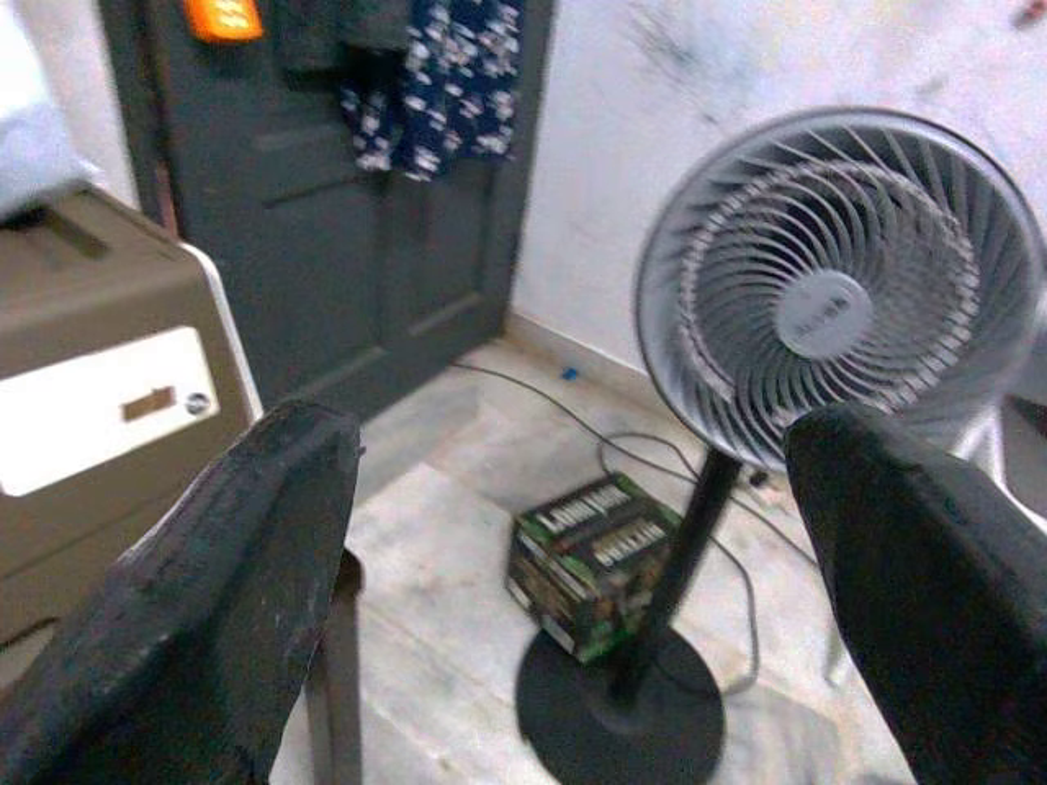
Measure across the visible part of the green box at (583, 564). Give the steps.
Physical size ≈ 24.5 cm
Edge pixels: (533, 615), (651, 497)
Size in pixels = √((651 - 533)² + (615 - 497)²) = 167 px
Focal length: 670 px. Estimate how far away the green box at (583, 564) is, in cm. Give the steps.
Distance from the camera = focal length × physical size / size in pixels = 670 × 24.5 / 167 = 98.3 cm
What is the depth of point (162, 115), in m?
0.723
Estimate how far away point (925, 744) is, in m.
0.071
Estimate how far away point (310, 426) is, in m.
0.086
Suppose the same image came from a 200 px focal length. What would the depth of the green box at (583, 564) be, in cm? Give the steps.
Distance from the camera = focal length × physical size / size in pixels = 200 × 24.5 / 167 = 29.3 cm
